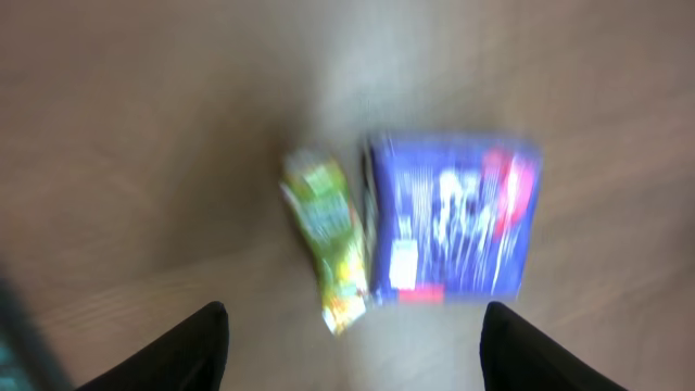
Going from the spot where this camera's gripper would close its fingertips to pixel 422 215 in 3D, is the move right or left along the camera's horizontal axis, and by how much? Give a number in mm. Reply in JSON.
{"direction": "right", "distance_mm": 55}

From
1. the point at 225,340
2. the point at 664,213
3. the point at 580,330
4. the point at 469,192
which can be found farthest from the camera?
the point at 580,330

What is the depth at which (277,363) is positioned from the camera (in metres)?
0.35

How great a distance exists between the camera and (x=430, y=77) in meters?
0.29

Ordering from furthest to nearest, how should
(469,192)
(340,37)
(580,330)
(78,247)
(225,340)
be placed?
(580,330) > (78,247) > (340,37) > (469,192) > (225,340)

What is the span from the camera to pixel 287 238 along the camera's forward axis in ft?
1.04

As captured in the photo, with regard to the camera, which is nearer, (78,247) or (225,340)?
(225,340)

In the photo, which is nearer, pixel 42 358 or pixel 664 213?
pixel 42 358

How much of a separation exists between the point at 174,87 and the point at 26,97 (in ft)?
0.38

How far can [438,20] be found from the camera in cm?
28.1

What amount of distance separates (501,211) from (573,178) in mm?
115

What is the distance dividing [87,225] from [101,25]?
16.4 centimetres

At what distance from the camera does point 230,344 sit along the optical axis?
1.116 ft

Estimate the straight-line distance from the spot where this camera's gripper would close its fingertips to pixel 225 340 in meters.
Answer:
0.03

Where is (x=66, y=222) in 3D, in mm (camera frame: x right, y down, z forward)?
(-244, 22, 301)

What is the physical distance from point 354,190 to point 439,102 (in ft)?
0.34

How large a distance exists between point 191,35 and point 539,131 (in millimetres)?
300

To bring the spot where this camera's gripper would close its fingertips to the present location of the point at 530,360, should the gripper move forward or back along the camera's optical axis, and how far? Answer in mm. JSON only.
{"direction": "back", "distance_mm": 26}

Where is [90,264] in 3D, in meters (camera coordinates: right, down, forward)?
(-0.231, 0.060, 0.312)

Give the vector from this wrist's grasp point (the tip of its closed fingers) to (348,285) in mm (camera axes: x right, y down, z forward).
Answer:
(0, 33, 173)

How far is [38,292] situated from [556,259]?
19.01 inches

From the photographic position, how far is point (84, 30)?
26.7 cm

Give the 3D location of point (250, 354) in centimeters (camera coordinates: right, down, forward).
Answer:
(-9.7, 15.5, 34.4)

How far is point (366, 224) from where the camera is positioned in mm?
305

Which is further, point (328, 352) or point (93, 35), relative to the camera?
point (328, 352)

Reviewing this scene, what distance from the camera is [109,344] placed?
13.06 inches

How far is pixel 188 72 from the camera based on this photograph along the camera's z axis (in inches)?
10.98
